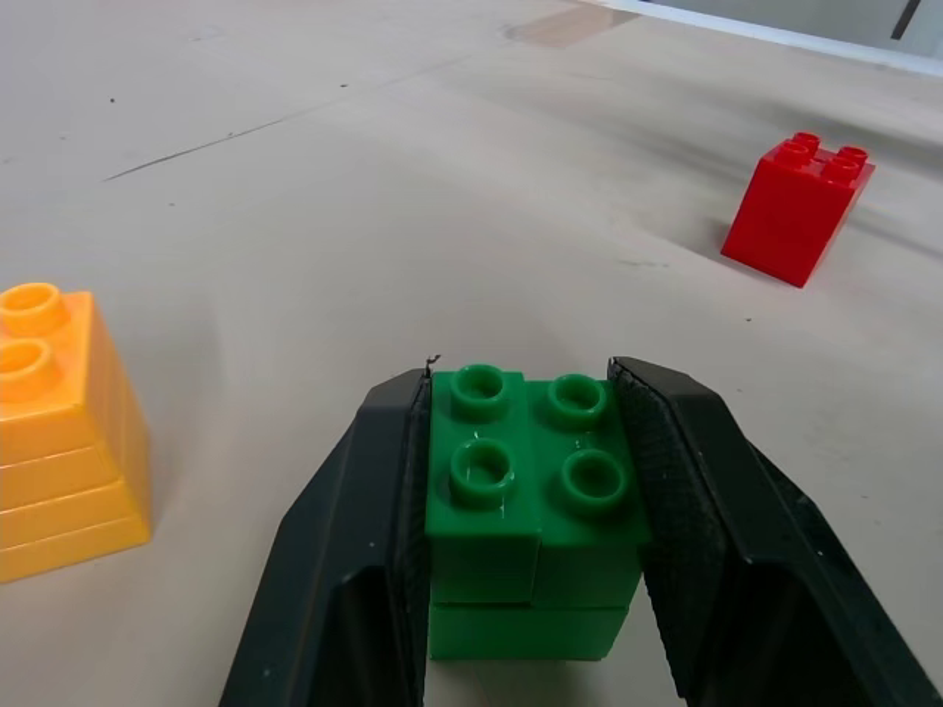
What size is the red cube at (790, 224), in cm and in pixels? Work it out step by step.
Actual size ≈ 4.7 cm
Endpoints: (769, 273), (823, 150)
Apparent size = √((823 - 769)² + (273 - 150)²) = 134 px
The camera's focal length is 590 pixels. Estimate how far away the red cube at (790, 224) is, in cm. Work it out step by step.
Depth = focal length × actual size / apparent size = 590 × 4.7 / 134 = 20.7 cm
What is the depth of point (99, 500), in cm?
10.4
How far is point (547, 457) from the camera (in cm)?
8.6
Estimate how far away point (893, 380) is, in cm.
17.3
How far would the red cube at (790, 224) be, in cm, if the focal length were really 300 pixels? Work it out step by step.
Depth = focal length × actual size / apparent size = 300 × 4.7 / 134 = 10.5 cm
